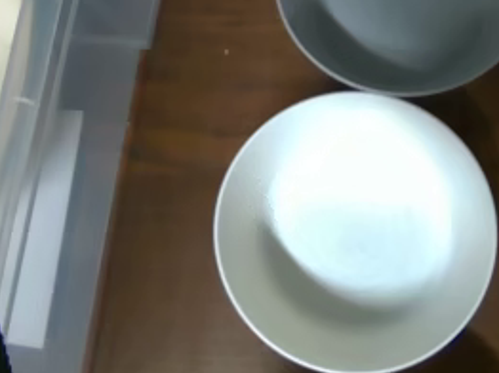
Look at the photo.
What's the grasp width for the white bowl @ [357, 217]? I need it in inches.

approximately 4.7 in

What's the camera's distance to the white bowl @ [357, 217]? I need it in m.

approximately 0.304 m

